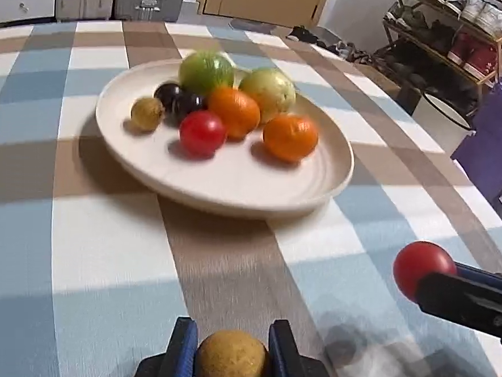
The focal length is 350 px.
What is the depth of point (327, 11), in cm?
241.4
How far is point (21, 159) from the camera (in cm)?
22.3
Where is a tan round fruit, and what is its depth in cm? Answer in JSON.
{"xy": [232, 370], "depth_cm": 10.5}
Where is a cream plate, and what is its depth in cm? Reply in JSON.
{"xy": [243, 190], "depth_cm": 25.1}
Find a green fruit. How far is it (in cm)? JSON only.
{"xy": [207, 71], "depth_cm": 28.7}
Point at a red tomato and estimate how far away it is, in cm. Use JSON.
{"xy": [203, 133], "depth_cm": 25.0}
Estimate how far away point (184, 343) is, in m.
0.105
